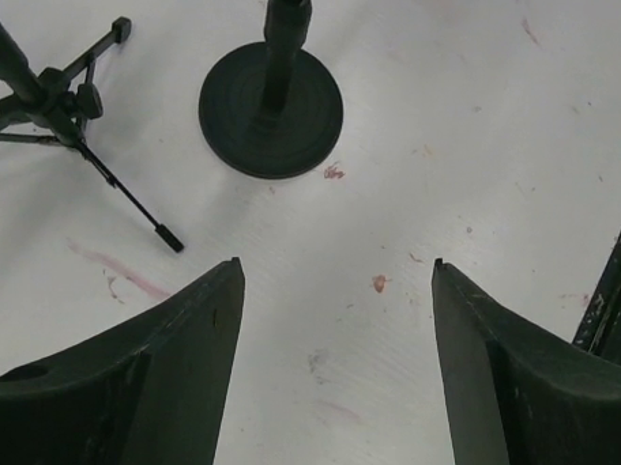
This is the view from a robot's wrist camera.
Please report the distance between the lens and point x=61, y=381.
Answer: 7.4 cm.
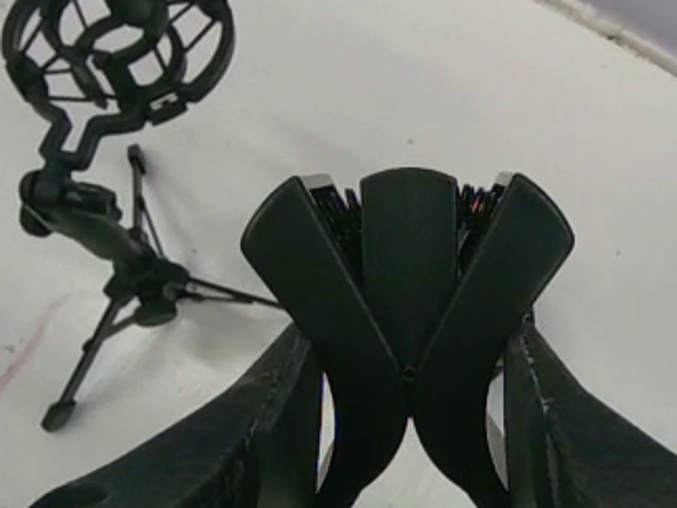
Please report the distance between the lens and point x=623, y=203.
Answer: 51.6 cm.
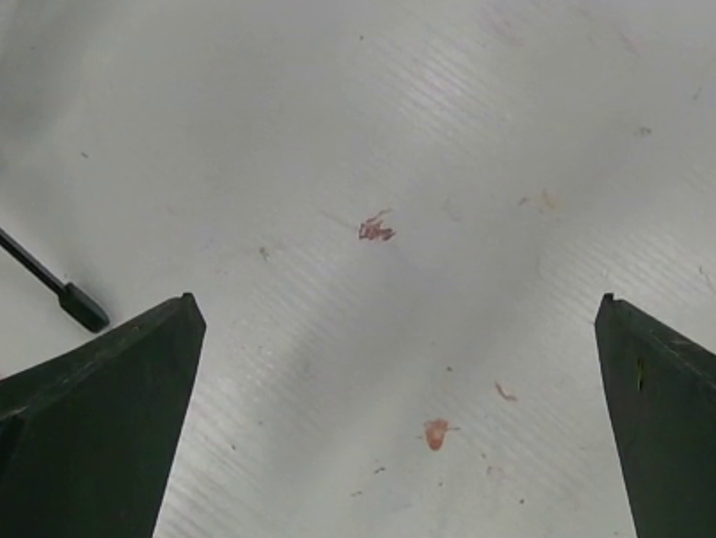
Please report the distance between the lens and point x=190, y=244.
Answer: 30.9 cm.
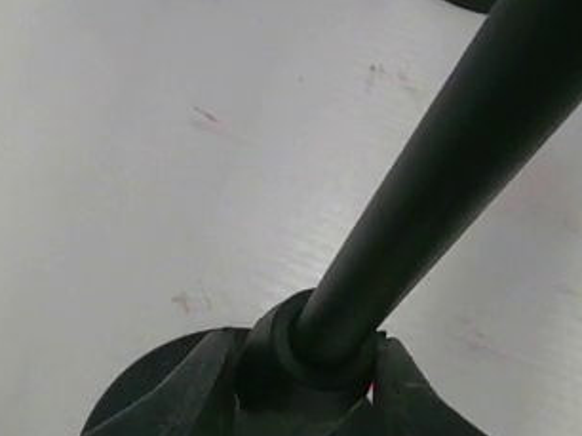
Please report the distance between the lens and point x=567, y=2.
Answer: 6.1 cm.
